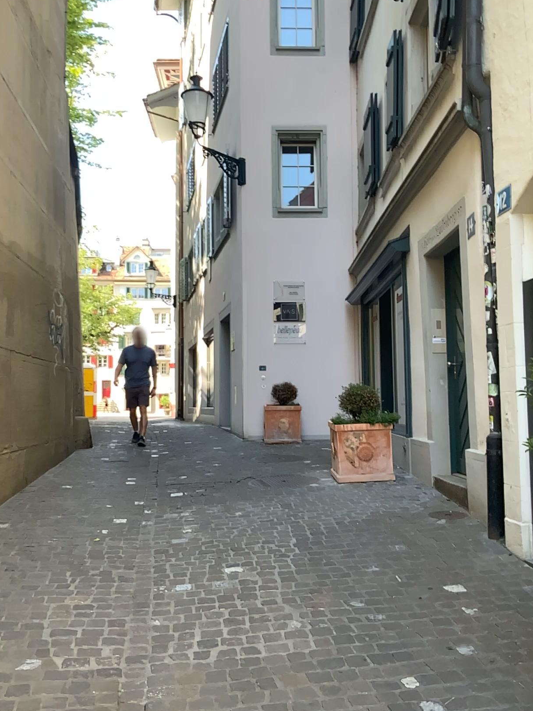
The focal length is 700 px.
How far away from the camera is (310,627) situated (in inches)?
130

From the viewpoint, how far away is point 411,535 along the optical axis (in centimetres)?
469

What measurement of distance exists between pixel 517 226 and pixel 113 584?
3.23 m

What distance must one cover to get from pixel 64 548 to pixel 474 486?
2818 mm

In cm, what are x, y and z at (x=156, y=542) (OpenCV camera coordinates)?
(-75, 126, 480)

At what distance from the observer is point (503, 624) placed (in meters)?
3.27

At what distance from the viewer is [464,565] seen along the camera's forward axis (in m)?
4.08

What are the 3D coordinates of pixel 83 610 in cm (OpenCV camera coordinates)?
(-91, 128, 357)

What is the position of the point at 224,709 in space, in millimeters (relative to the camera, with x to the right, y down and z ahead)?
(-152, 1298, 2601)

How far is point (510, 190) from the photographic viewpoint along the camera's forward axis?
14.0ft

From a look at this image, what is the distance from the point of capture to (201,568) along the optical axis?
423 centimetres

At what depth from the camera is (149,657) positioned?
9.98ft

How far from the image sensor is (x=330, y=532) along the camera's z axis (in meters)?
4.88

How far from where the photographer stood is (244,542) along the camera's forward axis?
4744mm
